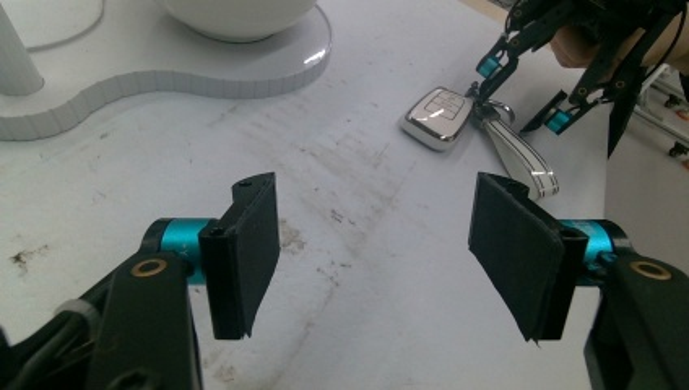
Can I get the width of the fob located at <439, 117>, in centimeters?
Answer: Something like 3.8 centimeters.
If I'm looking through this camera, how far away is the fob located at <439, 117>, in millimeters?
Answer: The depth is 261 millimeters.
